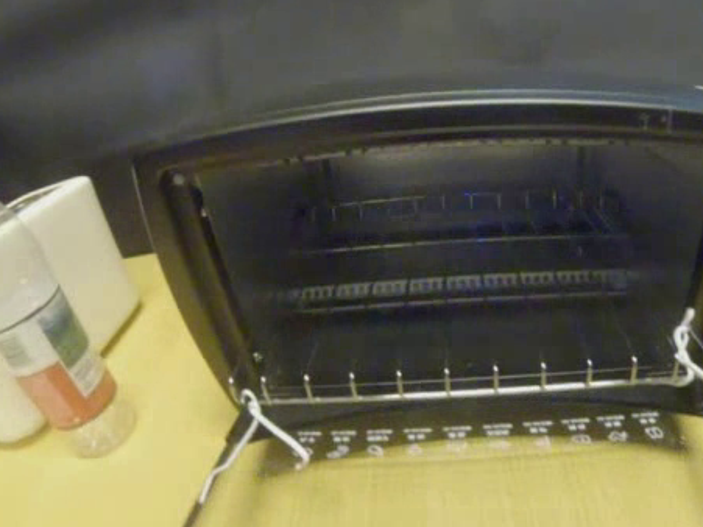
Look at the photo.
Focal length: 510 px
depth of the bottle located at (28, 315)
A rough figure will do.
10 in
how far is the spot at (187, 148) from the spot at (27, 321) in real life
A rough figure will do.
6 in
Give me the range from the camera to the spot at (187, 148). A rough figure will do.
8 in
Check: the spot at (589, 409) nearer than 20 in to camera? Write 1 for yes and 0 for no.
1
Compare the depth of the spot at (697, 359) and the spot at (365, 19). Which is farther?
the spot at (365, 19)
If I'm looking through this camera, how far away is the spot at (27, 321)? A rough figure will do.
10 in
What distance is the spot at (134, 39) from the camera at? A rough figure will do.
20 in
camera to the spot at (66, 183) distance pls
A rough figure will do.
17 in
